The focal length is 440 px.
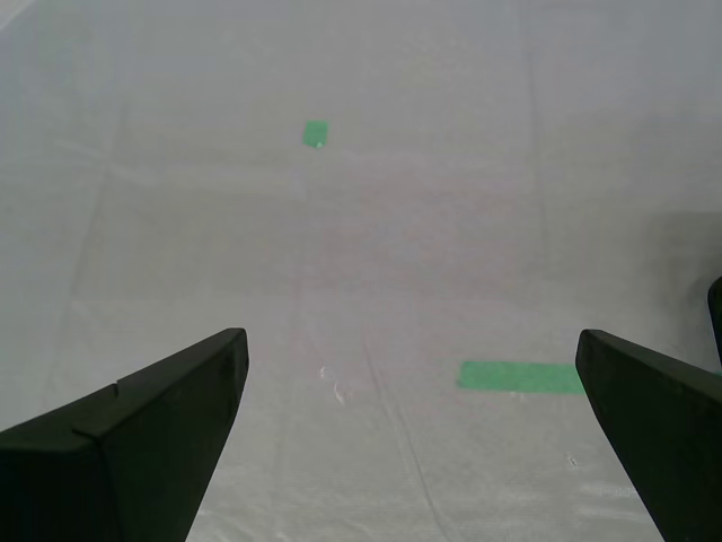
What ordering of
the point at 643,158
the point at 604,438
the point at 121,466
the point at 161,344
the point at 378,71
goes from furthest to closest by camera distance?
the point at 378,71, the point at 643,158, the point at 161,344, the point at 604,438, the point at 121,466

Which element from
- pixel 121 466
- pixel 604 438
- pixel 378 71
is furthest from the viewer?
pixel 378 71

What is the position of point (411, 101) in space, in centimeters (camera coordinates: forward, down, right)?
(35.8, -14.1, 3.3)

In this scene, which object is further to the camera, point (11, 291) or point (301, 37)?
point (301, 37)

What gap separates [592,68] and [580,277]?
0.602ft

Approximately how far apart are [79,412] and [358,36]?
0.394 metres

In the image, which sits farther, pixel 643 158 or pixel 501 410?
pixel 643 158

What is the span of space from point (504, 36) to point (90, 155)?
0.360 metres

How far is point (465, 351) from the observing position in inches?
11.46

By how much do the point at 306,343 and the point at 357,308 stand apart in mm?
42

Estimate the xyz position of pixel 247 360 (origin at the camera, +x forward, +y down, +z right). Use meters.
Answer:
(0.108, 0.021, -0.030)

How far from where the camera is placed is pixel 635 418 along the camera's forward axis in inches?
3.36

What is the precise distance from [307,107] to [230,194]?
0.315 feet

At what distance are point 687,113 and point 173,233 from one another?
406mm

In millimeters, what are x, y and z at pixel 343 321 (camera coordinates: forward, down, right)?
(302, 31, -18)

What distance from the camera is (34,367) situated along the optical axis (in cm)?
30.4

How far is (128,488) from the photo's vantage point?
0.063 meters

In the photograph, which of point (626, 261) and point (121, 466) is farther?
point (626, 261)

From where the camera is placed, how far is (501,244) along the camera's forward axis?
31.4cm

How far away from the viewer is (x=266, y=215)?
0.332 m

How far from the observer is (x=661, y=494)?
0.079m

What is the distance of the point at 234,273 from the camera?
318 mm

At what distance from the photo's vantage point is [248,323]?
1.002 ft
